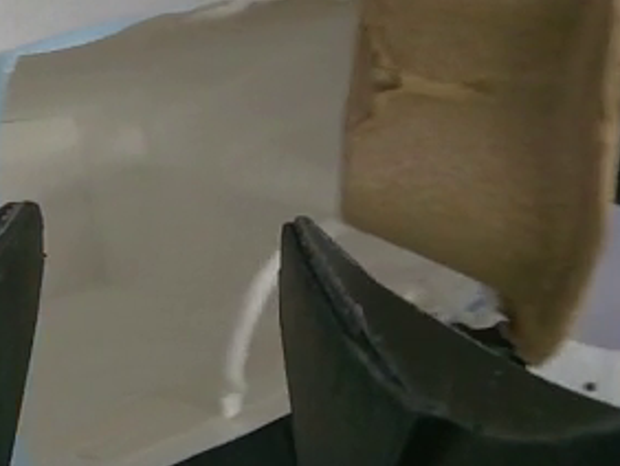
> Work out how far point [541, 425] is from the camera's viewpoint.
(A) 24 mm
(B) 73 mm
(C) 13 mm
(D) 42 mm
D
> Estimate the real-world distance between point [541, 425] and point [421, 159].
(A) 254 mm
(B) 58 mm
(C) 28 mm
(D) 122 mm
D
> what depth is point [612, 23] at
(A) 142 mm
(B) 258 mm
A
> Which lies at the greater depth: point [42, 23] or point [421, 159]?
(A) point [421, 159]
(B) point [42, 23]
B
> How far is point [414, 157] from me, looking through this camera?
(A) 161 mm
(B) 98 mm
A
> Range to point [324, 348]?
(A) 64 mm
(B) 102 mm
B
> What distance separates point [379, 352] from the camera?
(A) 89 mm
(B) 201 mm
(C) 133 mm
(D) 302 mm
A
